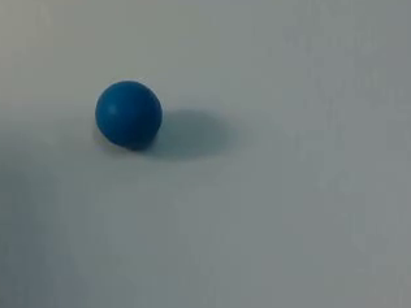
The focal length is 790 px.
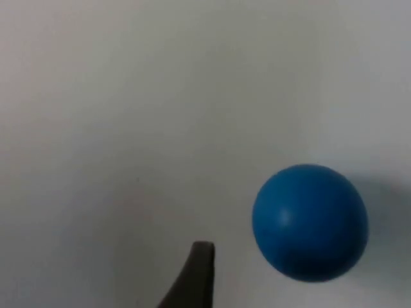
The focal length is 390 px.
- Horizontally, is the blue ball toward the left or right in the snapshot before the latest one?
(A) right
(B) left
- B
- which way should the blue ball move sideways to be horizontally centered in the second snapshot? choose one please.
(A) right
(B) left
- B
